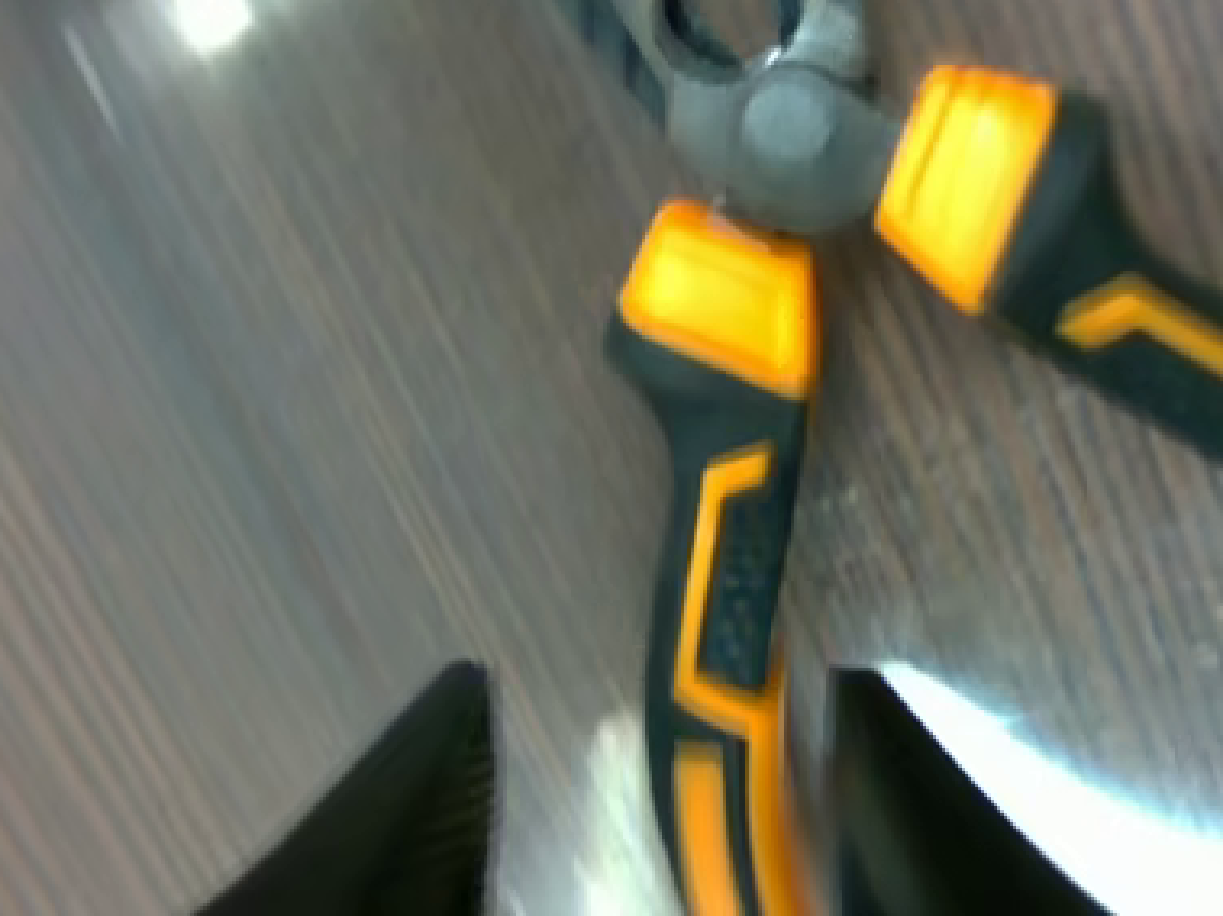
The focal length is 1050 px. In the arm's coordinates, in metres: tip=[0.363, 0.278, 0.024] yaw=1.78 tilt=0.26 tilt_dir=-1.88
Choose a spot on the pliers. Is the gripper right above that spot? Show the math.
Pliers: pixel (979, 172)
Going straight down, the gripper lands at: (682, 662)
Gap right in the picture ≈ 0.024 m
Gap up in the picture ≈ 0.048 m
Picture right, in the arm's axes = (cos(yaw), sin(yaw)) = (cos(1.78), sin(1.78)) = (-0.208, 0.978)
Picture up, in the arm's axes = (-sin(yaw), cos(yaw)) = (-0.978, -0.208)
Move = gap right · picture right + gap up · picture up = 0.024 · (-0.208, 0.978) + 0.048 · (-0.978, -0.208) = (-0.052, 0.013) m
Goal = tip + move = (0.363, 0.278) + (-0.052, 0.013) = (0.311, 0.291) m
Length of the move = √((-0.052)² + 0.013²) = 0.054 m
Lined up (within 0.02 m)? 0.054 ≥ 0.02, so no
